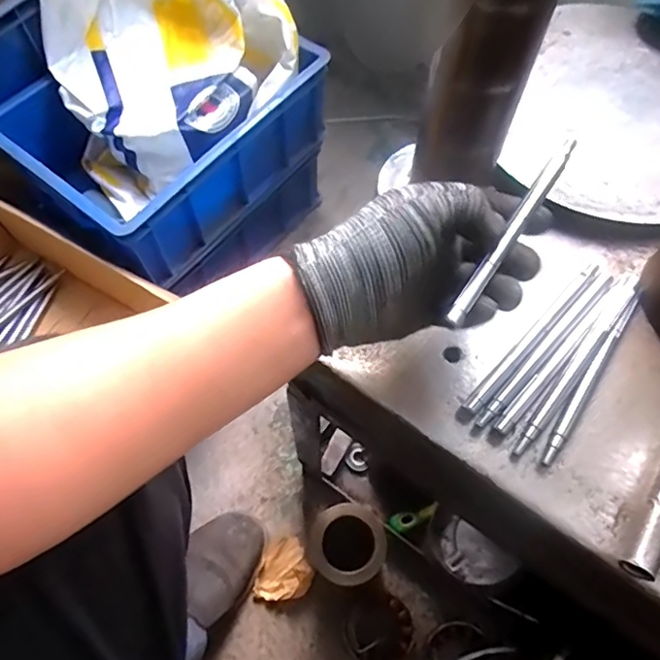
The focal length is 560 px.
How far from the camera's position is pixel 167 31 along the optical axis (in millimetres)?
809

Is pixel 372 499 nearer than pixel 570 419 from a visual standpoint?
No

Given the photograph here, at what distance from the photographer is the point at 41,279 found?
800 millimetres

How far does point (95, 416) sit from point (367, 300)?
156 millimetres

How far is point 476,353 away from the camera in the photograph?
415 millimetres

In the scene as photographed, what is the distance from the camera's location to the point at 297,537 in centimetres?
76.9

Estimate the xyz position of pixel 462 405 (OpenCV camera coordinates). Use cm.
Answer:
(9.2, 5.3, 39.2)

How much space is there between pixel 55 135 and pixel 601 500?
31.92 inches

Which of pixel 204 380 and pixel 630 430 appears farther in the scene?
pixel 630 430

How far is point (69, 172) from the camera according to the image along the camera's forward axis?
84.2 cm

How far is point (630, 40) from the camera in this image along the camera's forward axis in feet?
1.759

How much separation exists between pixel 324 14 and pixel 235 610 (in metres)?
1.047

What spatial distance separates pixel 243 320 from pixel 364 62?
1001 mm

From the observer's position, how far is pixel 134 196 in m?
0.786

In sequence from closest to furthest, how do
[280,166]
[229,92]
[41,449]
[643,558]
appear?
[41,449] → [643,558] → [229,92] → [280,166]

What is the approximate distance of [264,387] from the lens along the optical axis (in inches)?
12.73

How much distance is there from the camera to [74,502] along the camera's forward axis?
0.289 metres

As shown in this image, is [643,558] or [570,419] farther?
[570,419]

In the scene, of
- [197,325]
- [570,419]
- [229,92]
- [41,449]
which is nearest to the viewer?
[41,449]

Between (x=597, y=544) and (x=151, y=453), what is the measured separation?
0.281m

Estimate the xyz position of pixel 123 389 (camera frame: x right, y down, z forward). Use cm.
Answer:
(-10.6, 3.1, 29.0)

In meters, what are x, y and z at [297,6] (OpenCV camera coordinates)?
(-0.063, -0.630, 1.093)

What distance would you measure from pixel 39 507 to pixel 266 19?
0.692 metres
